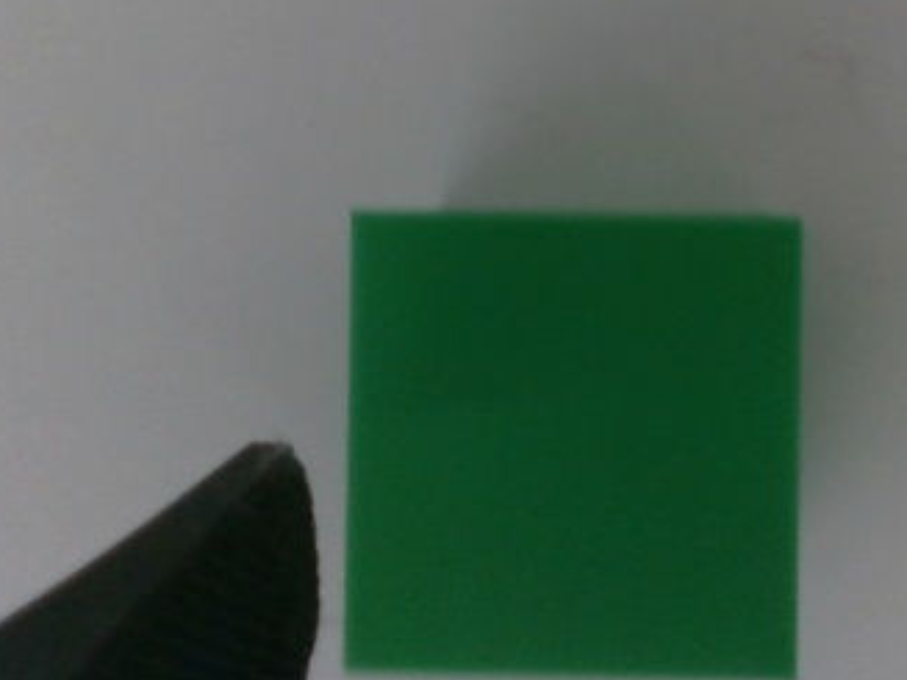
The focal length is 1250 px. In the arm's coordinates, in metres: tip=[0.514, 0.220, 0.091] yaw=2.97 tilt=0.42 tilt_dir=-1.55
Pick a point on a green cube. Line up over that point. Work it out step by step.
Green cube: at (575, 439)
Where the gripper would land: (704, 491)
Offset right in the image ≈ -0.014 m
Offset up in the image ≈ 0.006 m
Image right, in the arm's axes = (cos(yaw), sin(yaw)) = (cos(2.97), sin(2.97)) = (-0.985, 0.171)
Image up, in the arm's axes = (-sin(yaw), cos(yaw)) = (-0.171, -0.985)
Move = offset right · image right + offset up · image up = -0.014 · (-0.985, 0.171) + 0.006 · (-0.171, -0.985) = (0.013, -0.008) m
Goal = tip + move = (0.514, 0.220) + (0.013, -0.008) = (0.527, 0.212) m
Distance to move = √(0.013² + (-0.008)²) = 0.015 m
Lined up before moving (within 0.02 m)? 0.015 < 0.02, so yes
